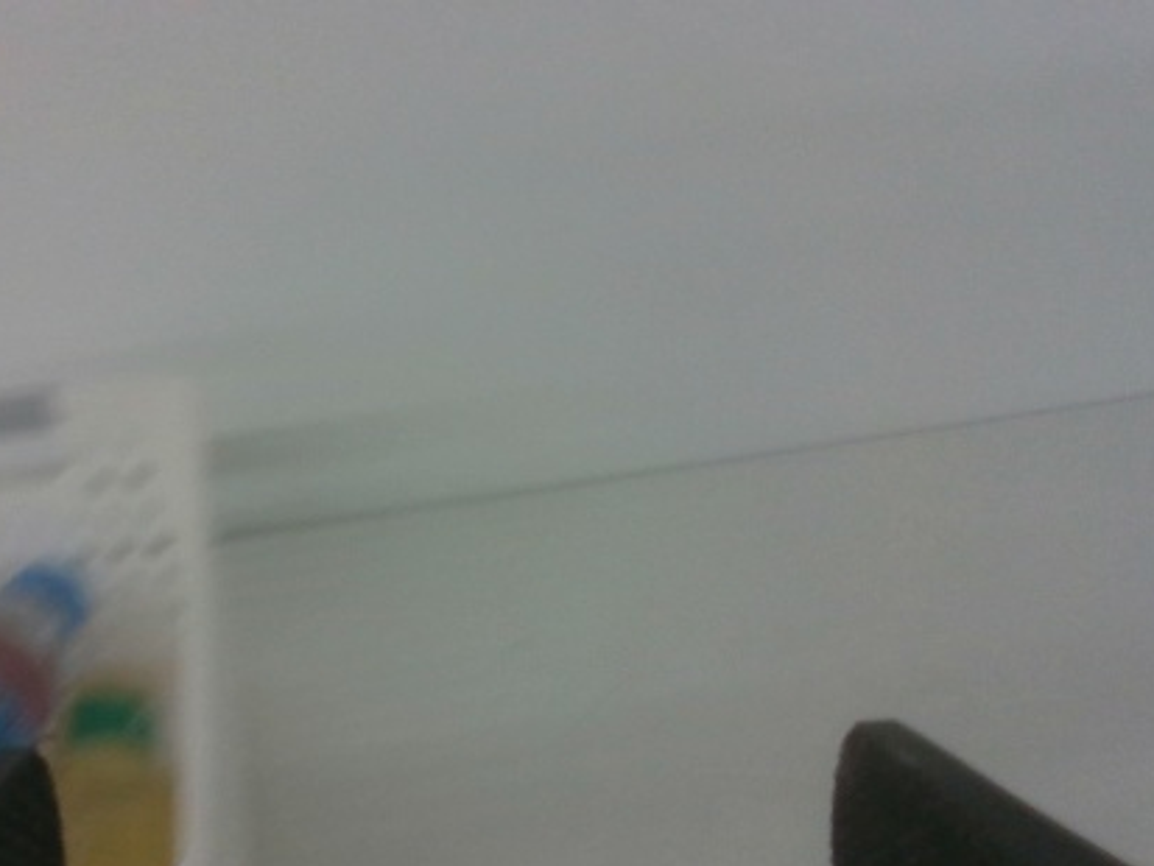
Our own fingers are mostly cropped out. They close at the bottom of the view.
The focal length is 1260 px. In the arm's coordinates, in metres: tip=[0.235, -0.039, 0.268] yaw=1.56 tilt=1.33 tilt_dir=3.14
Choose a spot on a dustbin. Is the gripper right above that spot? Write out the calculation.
Dustbin: at (152, 532)
Going straight down, the gripper lands: below the picture
Error right in the picture ≈ -0.113 m
Error up in the picture ≈ 0.317 m
Picture right, in the arm's axes = (cos(yaw), sin(yaw)) = (cos(1.56), sin(1.56)) = (0.011, 1.000)
Picture up, in the arm's axes = (-sin(yaw), cos(yaw)) = (-1.000, 0.011)
Move = error right · picture right + error up · picture up = -0.113 · (0.011, 1.000) + 0.317 · (-1.000, 0.011) = (-0.318, -0.110) m
Goal = tip + move = (0.235, -0.039) + (-0.318, -0.110) = (-0.083, -0.149) m
Distance to move = √((-0.318)² + (-0.110)²) = 0.336 m
Lined up (within 0.02 m)? 0.336 ≥ 0.02, so no
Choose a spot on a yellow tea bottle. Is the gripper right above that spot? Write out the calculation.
Yellow tea bottle: at (115, 822)
Going straight down, the gripper lands: below the picture
Error right in the picture ≈ -0.117 m
Error up in the picture ≈ 0.214 m
Picture right, in the arm's axes = (cos(yaw), sin(yaw)) = (cos(1.56), sin(1.56)) = (0.011, 1.000)
Picture up, in the arm's axes = (-sin(yaw), cos(yaw)) = (-1.000, 0.011)
Move = error right · picture right + error up · picture up = -0.117 · (0.011, 1.000) + 0.214 · (-1.000, 0.011) = (-0.215, -0.115) m
Goal = tip + move = (0.235, -0.039) + (-0.215, -0.115) = (0.020, -0.154) m
Distance to move = √((-0.215)² + (-0.115)²) = 0.244 m
Lined up (within 0.02 m)? 0.244 ≥ 0.02, so no
